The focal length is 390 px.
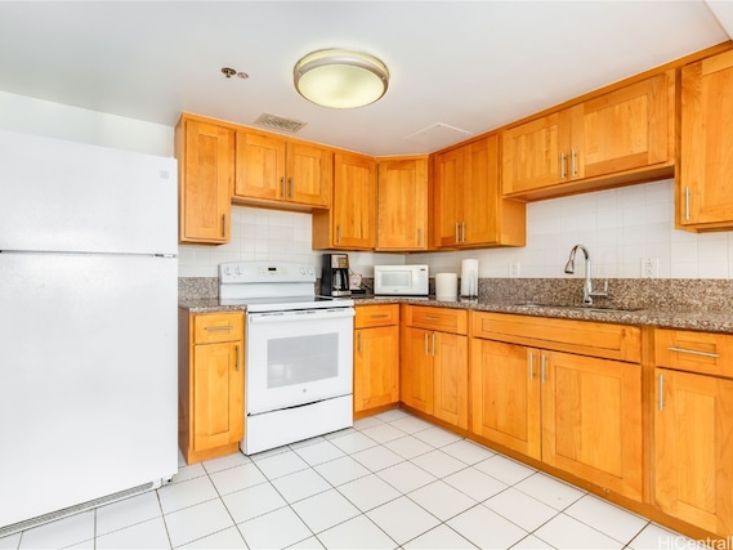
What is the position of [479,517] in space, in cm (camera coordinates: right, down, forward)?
(50, 108, 175)

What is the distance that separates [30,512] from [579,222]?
129 inches

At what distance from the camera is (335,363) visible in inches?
105

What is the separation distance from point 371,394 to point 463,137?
205cm

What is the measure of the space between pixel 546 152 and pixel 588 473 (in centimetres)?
182

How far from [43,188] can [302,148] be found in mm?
1740

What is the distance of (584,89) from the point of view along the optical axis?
2.22 metres

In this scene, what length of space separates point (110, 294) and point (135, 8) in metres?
1.20

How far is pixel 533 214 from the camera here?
2889mm

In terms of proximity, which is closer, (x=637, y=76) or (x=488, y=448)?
(x=637, y=76)

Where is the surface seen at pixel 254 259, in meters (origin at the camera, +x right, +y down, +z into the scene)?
(-0.89, -0.12, 3.02)

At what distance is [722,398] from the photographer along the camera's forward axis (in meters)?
1.53

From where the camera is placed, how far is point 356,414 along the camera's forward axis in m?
2.87

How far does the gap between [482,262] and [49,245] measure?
281cm

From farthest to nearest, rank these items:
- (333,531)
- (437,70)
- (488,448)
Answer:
1. (488,448)
2. (437,70)
3. (333,531)

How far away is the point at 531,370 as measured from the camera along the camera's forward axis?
216 cm

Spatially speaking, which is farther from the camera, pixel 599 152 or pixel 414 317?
pixel 414 317

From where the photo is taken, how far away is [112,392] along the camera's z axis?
1.74m

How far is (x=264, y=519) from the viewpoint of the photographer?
1.70 metres

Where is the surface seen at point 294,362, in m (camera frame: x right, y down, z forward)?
(-0.47, 0.56, 2.47)

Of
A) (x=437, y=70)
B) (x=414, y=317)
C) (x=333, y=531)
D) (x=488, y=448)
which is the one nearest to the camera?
(x=333, y=531)

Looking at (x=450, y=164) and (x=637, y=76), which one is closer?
(x=637, y=76)

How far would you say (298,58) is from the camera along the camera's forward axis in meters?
1.88
